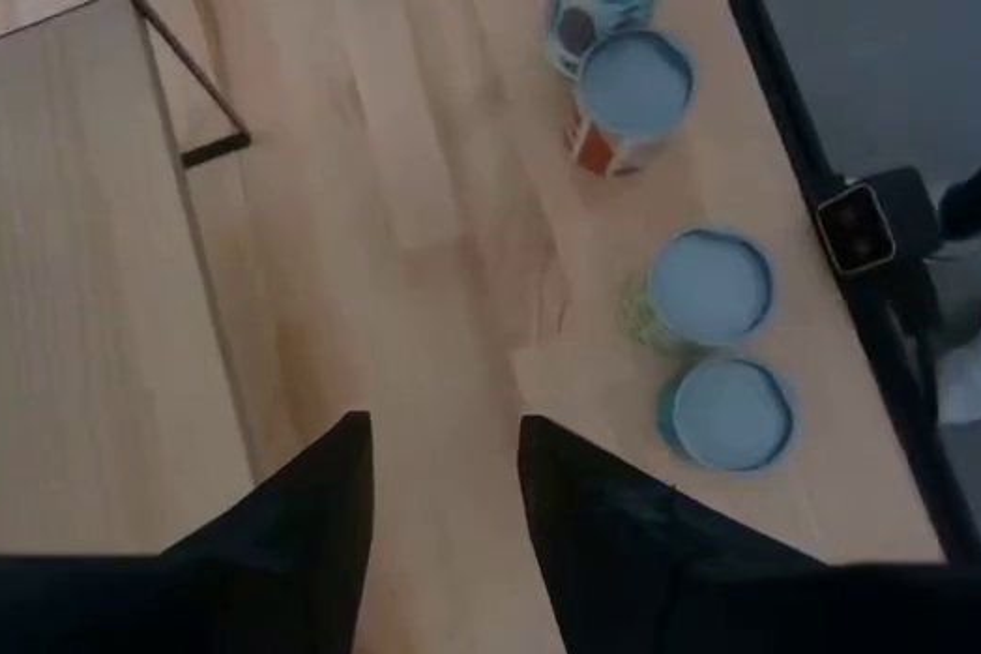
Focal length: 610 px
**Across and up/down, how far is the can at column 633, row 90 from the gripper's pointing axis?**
right 4.5 inches, then up 2.8 inches

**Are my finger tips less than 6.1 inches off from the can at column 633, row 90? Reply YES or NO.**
NO

